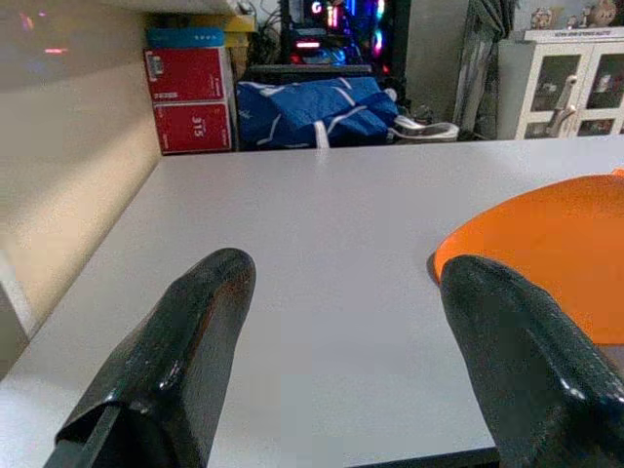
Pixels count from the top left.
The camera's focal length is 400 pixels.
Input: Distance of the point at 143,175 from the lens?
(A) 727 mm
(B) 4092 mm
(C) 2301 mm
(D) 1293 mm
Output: A
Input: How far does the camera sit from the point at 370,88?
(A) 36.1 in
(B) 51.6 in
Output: A
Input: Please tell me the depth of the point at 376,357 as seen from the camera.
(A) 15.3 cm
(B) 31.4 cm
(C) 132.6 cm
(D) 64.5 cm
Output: B
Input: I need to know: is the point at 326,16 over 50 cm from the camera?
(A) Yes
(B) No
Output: A
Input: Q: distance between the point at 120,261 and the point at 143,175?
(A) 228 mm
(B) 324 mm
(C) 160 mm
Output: B
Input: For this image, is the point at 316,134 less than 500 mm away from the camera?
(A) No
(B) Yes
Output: A
